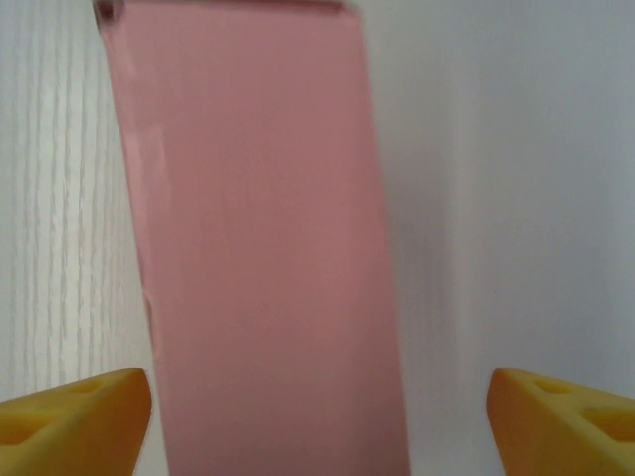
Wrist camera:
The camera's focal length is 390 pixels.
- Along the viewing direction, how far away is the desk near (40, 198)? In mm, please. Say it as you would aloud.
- One hundred forty-eight millimetres
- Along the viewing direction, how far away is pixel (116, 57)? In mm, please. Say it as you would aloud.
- Sixty-one millimetres
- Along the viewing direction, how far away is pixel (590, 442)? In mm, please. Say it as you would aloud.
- Sixty-one millimetres
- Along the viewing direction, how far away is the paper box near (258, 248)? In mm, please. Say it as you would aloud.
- Sixty-four millimetres
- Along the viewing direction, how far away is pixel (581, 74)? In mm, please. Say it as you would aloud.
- One hundred seventy-eight millimetres
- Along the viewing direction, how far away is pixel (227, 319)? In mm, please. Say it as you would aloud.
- Sixty-four millimetres
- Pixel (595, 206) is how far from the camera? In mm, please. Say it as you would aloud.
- One hundred seventy-nine millimetres
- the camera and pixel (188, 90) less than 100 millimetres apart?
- Yes
